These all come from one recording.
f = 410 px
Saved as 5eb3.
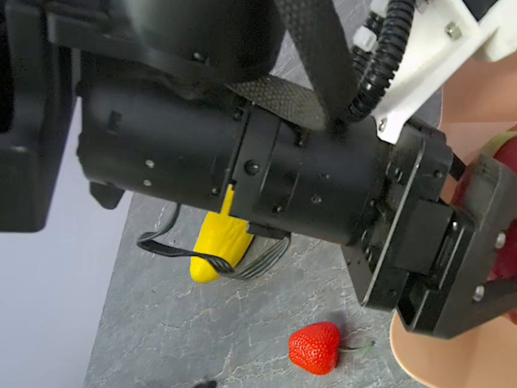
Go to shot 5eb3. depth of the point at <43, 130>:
133 mm
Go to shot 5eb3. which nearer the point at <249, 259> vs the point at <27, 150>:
The point at <27, 150>
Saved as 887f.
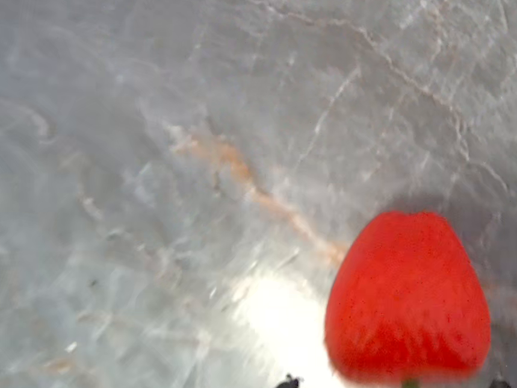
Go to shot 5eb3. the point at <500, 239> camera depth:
130 mm
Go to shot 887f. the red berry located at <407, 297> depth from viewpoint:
85 mm
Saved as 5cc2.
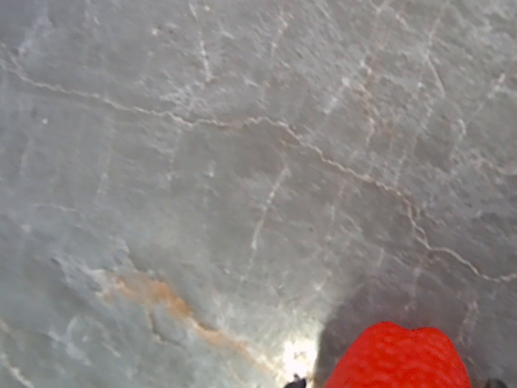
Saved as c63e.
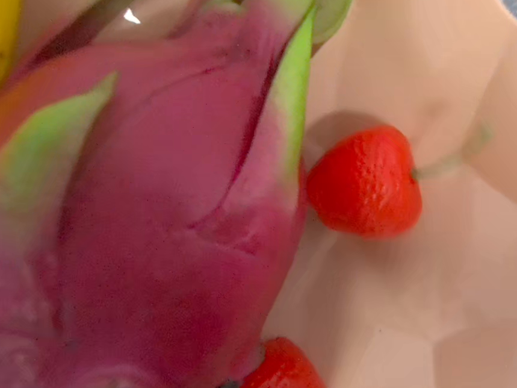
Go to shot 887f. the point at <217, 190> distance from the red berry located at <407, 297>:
71 mm
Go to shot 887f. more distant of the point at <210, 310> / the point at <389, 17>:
The point at <210, 310>
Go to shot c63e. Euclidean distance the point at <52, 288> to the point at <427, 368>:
113 mm
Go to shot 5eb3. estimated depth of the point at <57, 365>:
869 mm
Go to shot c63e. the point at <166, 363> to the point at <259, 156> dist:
46 mm
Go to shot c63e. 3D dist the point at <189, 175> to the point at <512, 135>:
101 mm
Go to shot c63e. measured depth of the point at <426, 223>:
146 mm
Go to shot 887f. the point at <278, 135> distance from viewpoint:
126 mm
